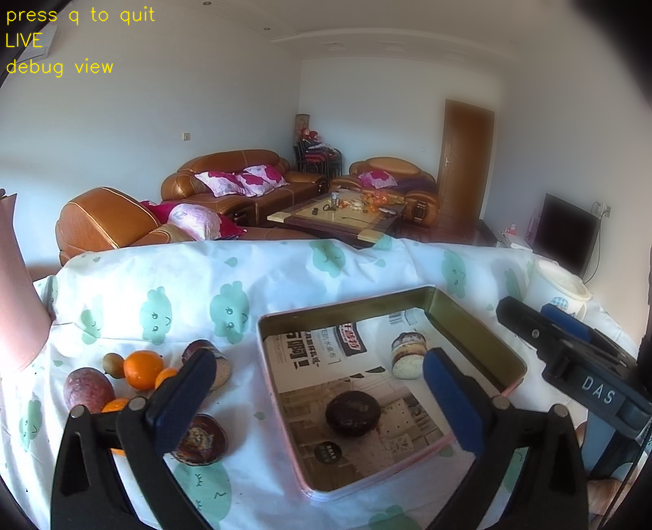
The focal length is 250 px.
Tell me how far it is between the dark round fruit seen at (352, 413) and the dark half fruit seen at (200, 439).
Approximately 104 mm.
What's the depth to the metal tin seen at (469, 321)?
Approximately 217 mm.
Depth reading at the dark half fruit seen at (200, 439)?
Approximately 124 mm.
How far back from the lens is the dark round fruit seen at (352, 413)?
Approximately 151 mm.
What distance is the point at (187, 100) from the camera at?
Approximately 1939 mm.
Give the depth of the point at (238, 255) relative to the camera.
Approximately 269 mm.
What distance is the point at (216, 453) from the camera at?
Approximately 125 mm.
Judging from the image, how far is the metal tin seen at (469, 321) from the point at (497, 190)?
Approximately 4176 mm.
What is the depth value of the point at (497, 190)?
Approximately 3045 mm.
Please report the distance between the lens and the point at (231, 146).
Approximately 2813 mm.
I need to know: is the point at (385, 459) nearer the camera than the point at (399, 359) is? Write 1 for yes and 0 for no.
1
